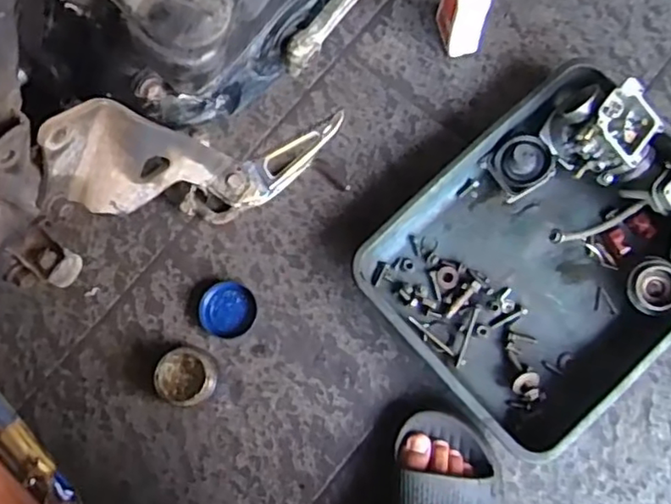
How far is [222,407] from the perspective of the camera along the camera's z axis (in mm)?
638

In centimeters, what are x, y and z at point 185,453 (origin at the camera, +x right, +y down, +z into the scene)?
(-15.3, 20.5, 63.1)

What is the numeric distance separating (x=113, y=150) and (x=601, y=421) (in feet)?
1.691

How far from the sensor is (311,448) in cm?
62.7

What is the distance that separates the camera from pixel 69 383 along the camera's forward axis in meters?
0.649

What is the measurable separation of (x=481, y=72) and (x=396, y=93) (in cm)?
10.2

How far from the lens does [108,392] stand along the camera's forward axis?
0.647m

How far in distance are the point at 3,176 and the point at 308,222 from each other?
364 millimetres

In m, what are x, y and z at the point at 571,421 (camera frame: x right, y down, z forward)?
(0.221, 0.159, 0.581)

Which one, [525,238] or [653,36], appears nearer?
[525,238]

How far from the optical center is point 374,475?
0.602m

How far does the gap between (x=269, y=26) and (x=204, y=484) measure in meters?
0.453

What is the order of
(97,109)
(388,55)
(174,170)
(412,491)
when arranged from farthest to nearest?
1. (388,55)
2. (412,491)
3. (174,170)
4. (97,109)

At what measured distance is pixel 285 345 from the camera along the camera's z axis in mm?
650

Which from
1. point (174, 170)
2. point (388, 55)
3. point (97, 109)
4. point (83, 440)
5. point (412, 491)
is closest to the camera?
point (97, 109)

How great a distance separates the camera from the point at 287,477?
62.1 centimetres

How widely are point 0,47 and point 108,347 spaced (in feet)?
1.357

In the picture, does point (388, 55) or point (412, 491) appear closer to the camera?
point (412, 491)

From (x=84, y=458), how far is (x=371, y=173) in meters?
0.425

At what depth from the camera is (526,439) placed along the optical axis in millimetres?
587

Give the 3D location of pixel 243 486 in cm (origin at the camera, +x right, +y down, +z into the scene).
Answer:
(-9.2, 23.5, 62.1)

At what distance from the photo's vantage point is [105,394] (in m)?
0.646

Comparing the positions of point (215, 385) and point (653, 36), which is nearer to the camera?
point (215, 385)
